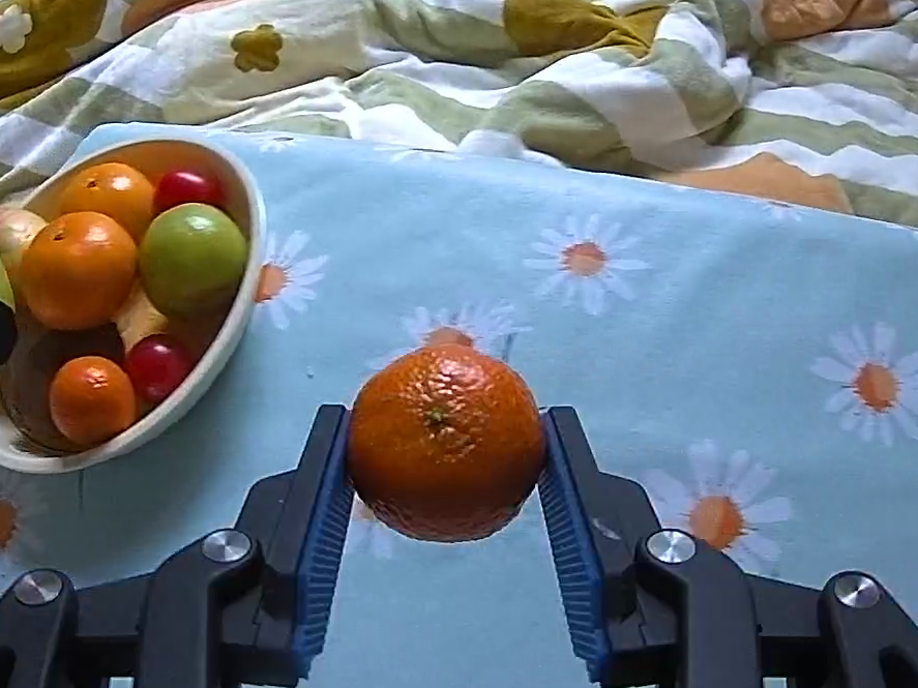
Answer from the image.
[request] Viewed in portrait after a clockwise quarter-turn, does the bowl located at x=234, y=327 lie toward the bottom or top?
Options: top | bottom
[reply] top
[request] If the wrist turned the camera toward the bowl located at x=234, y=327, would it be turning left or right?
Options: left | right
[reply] left
